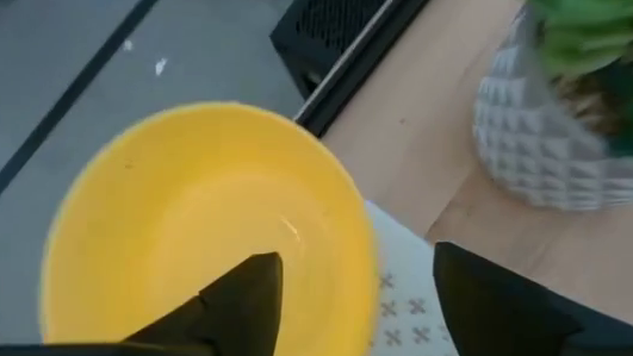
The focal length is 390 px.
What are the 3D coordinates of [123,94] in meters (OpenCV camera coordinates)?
(-0.687, -0.296, 1.379)

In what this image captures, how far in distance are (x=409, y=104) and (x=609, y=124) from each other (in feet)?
0.531

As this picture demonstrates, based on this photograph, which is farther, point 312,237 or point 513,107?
point 513,107

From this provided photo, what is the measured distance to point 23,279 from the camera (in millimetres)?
1295

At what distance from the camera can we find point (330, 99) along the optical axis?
31.0cm

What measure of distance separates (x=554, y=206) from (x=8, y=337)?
1629 millimetres

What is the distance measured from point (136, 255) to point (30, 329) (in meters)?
1.467

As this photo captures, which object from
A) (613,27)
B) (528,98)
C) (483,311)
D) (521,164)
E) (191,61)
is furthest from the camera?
(191,61)

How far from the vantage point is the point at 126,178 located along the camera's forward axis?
15.0 centimetres

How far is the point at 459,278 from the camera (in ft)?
0.291

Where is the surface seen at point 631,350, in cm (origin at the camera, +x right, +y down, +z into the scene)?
(3.8, 2.1, 4.6)

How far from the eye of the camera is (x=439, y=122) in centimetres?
30.5

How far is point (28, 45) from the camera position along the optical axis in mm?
1509

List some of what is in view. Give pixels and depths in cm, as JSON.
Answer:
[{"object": "yellow mini bowl", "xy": [191, 228], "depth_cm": 16.9}]

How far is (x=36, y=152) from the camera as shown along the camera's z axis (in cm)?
139.5

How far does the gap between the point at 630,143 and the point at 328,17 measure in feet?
1.871

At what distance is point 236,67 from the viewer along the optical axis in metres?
1.322

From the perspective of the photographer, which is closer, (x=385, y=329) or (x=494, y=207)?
(x=385, y=329)
